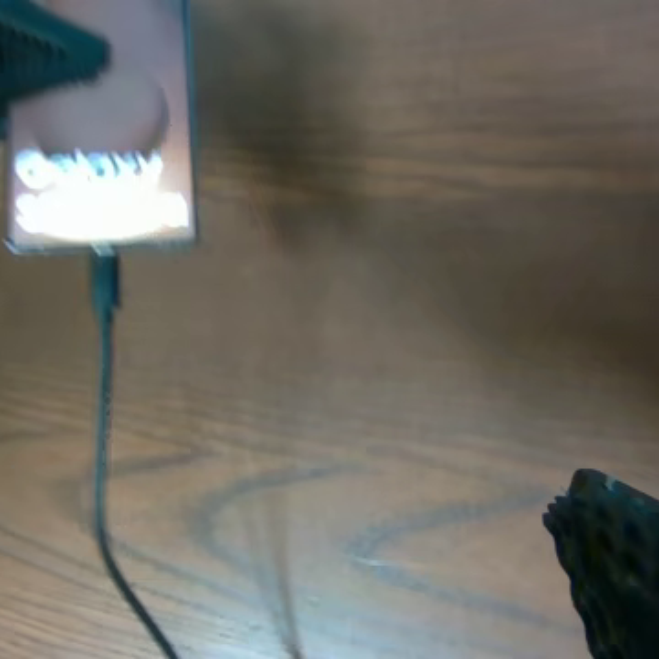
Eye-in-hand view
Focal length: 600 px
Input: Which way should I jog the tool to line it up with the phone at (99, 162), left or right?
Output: left
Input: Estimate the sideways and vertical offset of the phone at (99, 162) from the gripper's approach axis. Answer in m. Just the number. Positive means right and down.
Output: [-0.06, -0.03]
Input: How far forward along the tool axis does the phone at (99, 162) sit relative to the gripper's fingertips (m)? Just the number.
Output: 0.17
